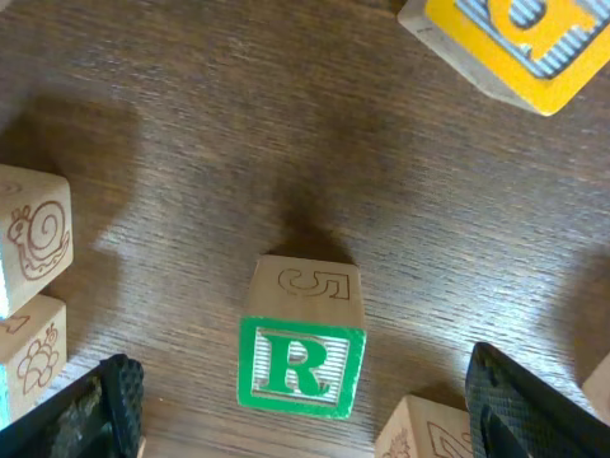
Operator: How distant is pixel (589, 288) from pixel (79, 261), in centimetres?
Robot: It comes to 15.6 centimetres.
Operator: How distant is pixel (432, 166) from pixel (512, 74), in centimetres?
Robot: It comes to 4.0 centimetres.
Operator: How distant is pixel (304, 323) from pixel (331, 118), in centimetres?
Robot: It comes to 5.2 centimetres.
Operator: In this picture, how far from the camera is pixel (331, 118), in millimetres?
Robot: 107 millimetres.
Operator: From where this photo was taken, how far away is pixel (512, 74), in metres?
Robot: Depth: 0.071 metres.
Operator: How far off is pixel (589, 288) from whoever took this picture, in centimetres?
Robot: 12.2 centimetres, roughly.
